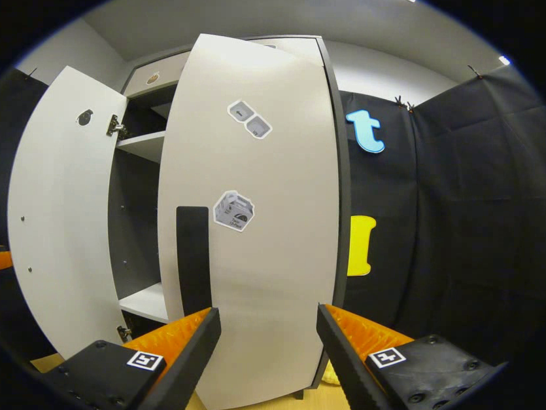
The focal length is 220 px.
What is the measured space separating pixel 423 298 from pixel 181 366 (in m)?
1.23

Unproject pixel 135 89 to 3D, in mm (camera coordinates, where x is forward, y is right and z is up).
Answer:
(379, -355, 354)

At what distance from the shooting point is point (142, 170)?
50.3 centimetres

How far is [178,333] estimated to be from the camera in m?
0.09

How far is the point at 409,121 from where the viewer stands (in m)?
1.06

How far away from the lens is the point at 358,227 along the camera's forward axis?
1018 millimetres

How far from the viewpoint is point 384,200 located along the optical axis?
1.02 metres

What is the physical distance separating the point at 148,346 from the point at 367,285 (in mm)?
1152

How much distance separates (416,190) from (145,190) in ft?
4.25

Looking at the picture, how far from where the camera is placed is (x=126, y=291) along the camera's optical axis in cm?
39.7

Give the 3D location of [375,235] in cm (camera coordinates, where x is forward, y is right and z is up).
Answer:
(100.5, 54.6, -17.5)

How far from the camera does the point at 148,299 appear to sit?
40.9 cm

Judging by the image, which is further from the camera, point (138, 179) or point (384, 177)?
point (384, 177)

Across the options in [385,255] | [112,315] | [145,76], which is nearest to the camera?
[112,315]

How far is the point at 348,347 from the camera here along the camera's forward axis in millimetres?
77

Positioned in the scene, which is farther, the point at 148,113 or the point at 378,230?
the point at 378,230

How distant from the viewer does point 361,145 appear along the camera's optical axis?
1056mm

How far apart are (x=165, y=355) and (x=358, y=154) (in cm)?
119.1

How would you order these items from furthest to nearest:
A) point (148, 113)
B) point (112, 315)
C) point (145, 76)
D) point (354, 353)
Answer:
point (148, 113)
point (145, 76)
point (112, 315)
point (354, 353)

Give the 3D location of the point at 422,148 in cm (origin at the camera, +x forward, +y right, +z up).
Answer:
(97.6, 89.6, 39.7)

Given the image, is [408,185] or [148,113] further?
[408,185]

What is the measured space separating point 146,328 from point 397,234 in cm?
122.2

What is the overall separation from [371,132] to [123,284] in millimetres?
1365
